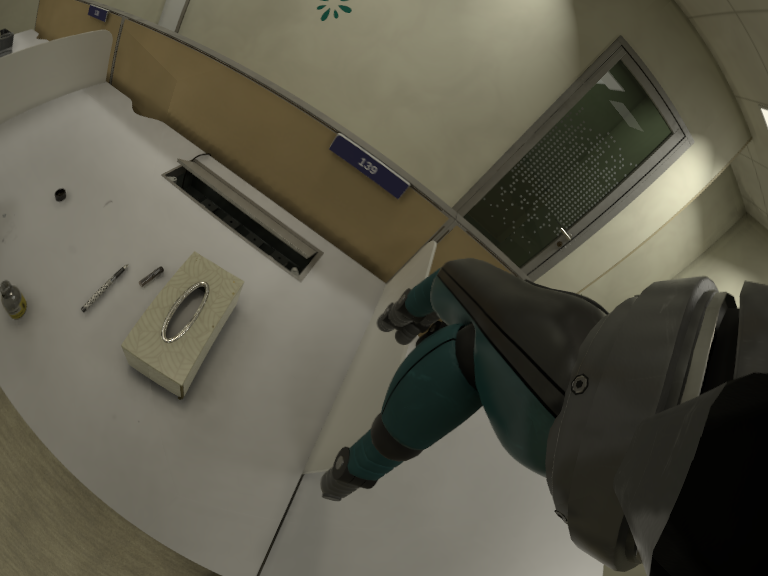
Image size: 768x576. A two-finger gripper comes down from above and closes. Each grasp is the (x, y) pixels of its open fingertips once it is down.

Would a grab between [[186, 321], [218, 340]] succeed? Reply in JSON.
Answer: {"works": true}

